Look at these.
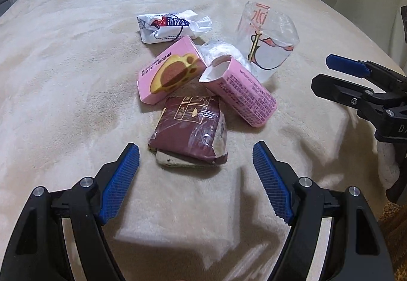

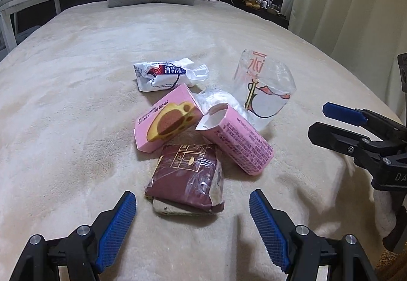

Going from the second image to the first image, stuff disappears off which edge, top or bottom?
Top.
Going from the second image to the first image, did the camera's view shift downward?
Yes.
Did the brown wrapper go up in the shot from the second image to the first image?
Yes.
